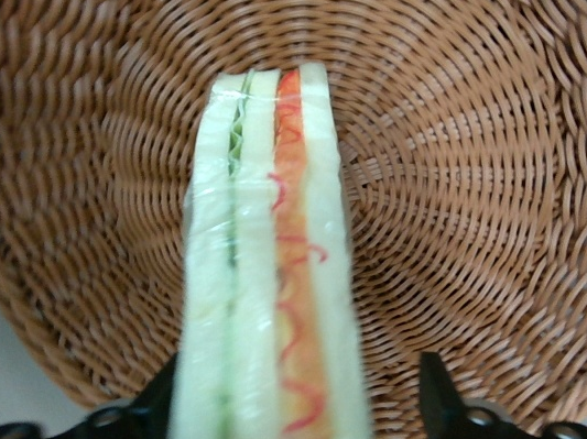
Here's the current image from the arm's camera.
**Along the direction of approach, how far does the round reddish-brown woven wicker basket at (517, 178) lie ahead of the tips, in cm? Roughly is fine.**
4

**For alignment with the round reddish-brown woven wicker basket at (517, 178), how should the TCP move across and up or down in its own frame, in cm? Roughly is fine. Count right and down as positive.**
(+9, -7)

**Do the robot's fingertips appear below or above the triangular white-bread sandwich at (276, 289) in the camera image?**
below

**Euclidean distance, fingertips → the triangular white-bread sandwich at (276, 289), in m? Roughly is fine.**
0.05

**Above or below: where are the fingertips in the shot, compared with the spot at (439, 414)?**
above

